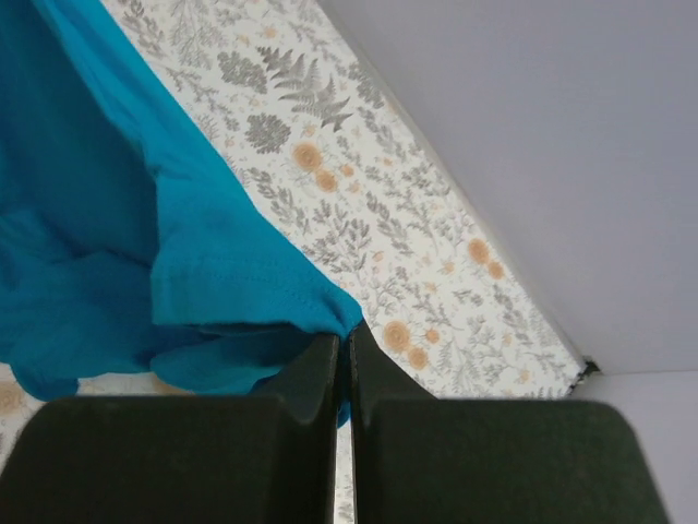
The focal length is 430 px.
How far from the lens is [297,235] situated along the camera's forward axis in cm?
53.0

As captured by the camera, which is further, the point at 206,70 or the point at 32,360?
the point at 206,70

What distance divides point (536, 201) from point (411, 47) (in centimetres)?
28.5

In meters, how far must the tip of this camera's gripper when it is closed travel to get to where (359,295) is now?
0.395

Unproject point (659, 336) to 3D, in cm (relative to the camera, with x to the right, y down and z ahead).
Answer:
(43.3, 9.8, 59.2)

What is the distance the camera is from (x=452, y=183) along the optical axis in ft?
2.184

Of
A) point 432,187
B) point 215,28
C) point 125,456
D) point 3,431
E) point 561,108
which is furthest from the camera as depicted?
point 432,187

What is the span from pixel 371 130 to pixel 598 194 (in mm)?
317

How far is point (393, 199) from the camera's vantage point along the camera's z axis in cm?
60.8

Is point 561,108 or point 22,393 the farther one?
point 561,108

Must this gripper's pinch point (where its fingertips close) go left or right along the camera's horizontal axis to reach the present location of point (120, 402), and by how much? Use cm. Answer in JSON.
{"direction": "left", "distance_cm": 1.7}

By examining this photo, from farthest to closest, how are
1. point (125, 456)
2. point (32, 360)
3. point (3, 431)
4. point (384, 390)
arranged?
point (3, 431) > point (32, 360) > point (384, 390) > point (125, 456)

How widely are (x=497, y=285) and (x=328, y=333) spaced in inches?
22.63

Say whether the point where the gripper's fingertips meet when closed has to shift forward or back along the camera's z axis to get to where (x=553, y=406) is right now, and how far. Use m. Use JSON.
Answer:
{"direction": "back", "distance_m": 0.116}

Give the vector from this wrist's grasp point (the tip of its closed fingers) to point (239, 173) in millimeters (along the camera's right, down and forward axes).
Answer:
(-132, -133, 371)

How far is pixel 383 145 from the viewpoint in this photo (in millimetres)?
627

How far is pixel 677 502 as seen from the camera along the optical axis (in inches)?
17.42

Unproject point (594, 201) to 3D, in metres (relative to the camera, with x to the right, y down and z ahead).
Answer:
(0.318, -0.085, 0.551)

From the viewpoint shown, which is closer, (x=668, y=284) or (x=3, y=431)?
(x=3, y=431)

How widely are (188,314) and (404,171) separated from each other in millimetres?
529

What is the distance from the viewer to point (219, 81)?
0.542 metres

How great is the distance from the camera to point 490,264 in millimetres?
653

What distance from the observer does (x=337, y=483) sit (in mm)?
73

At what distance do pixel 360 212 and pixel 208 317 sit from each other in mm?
453

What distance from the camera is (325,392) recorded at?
0.081 m

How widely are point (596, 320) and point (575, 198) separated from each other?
206mm

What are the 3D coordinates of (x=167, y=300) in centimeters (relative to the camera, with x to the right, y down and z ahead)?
(-6.3, 1.2, 14.8)
